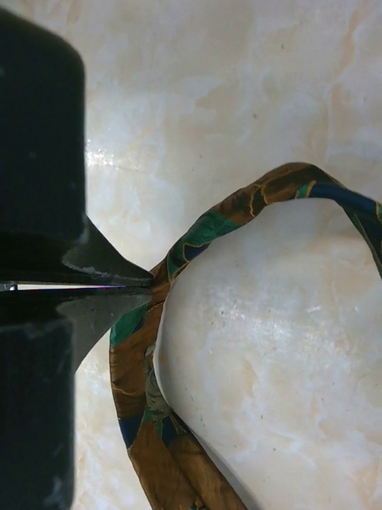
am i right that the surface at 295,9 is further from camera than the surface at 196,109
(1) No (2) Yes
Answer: 1
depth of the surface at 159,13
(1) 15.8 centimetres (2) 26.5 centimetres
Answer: 1
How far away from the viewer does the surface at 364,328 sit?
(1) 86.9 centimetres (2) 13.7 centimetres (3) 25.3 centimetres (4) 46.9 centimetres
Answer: 2
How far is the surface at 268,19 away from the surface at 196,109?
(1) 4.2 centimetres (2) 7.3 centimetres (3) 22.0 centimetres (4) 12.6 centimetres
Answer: 1
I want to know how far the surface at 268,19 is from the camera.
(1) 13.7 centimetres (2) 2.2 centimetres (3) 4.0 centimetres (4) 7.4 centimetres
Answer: 1
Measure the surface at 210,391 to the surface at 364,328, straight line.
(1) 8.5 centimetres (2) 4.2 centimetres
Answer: 1
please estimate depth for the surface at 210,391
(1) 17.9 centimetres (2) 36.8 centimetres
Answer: 1
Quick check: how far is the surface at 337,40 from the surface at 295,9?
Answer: 2.0 centimetres.
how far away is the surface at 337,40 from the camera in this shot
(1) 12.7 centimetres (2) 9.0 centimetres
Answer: 1
